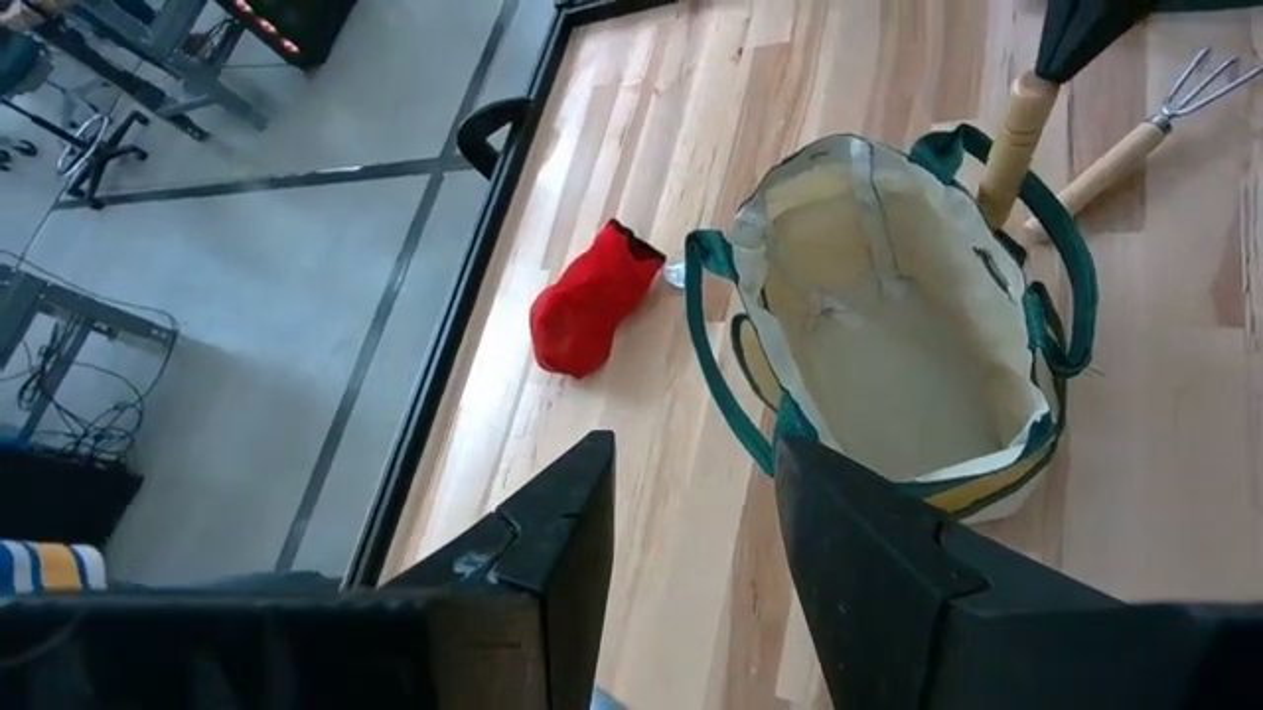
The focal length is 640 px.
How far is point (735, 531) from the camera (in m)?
0.439
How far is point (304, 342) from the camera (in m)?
2.214
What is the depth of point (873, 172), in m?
0.344
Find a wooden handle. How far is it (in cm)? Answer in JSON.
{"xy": [1033, 99], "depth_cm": 25.1}
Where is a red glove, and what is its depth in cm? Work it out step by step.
Location: (581, 308)
Edge pixels: (544, 369), (633, 236)
Apparent size = √((633 − 544)² + (369 − 236)²) = 160 px
True size ≈ 12.9 cm
Depth = focal length × true size ÷ apparent size = 640 × 12.9 ÷ 160 = 51.6 cm
